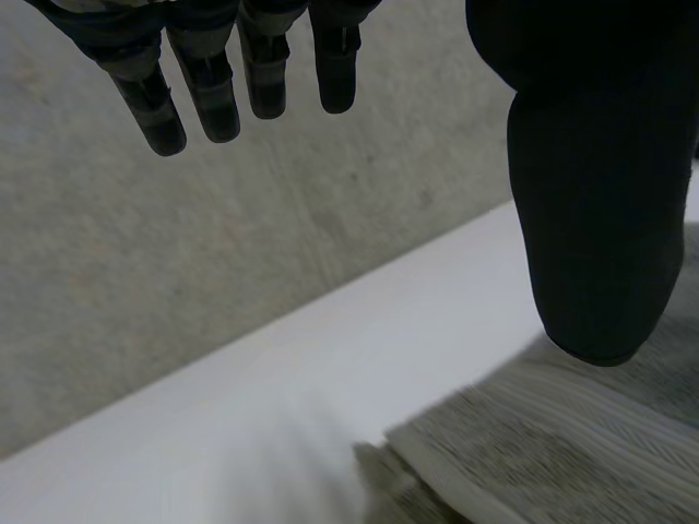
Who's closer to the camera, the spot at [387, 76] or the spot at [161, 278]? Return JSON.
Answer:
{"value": "spot at [161, 278]"}
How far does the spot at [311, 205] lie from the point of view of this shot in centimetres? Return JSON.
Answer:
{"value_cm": 65.6}
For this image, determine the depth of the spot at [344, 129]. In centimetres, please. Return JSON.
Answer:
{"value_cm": 66.4}
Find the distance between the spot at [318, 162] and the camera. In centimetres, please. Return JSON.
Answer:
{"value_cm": 65.3}
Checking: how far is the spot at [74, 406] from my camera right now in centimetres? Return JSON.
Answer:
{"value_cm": 55.4}
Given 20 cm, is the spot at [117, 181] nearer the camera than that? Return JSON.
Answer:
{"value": false}
